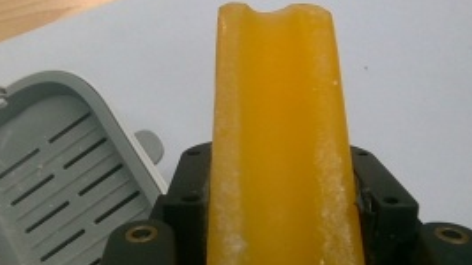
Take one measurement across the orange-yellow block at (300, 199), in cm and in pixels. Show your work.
Actual size ≈ 3.0 cm
Edges: (211, 199), (354, 199)
Size in pixels = 354 - 211 = 143 px
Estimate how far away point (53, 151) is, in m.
0.192
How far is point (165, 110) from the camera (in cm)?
24.3
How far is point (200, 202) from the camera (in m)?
0.083
